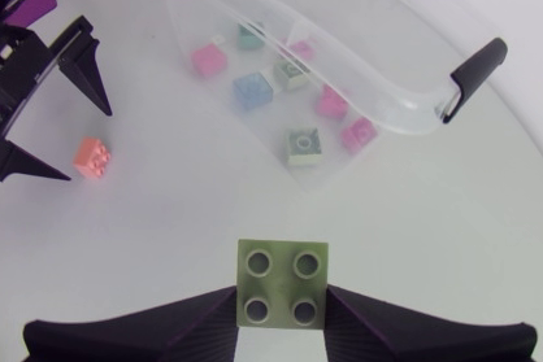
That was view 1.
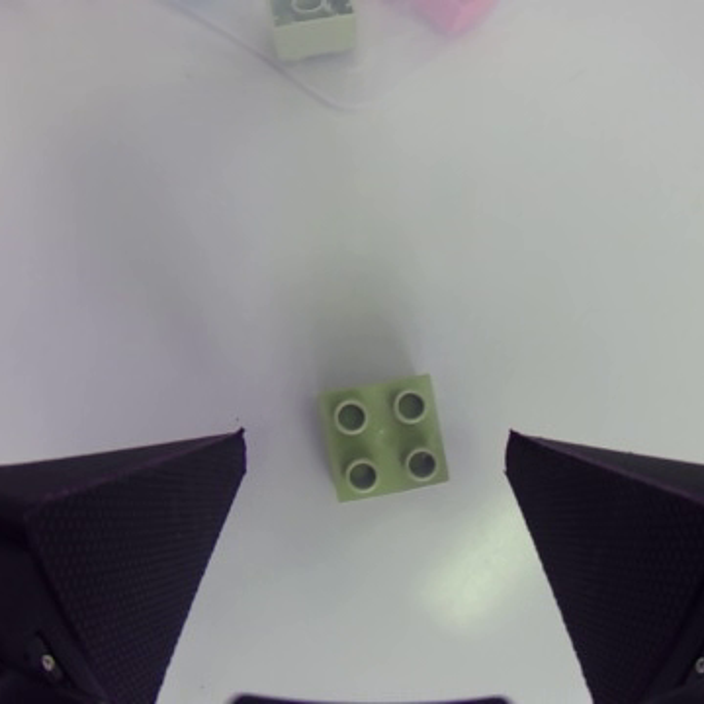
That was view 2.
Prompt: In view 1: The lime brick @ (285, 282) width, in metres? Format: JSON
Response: {"value_m": 0.031}

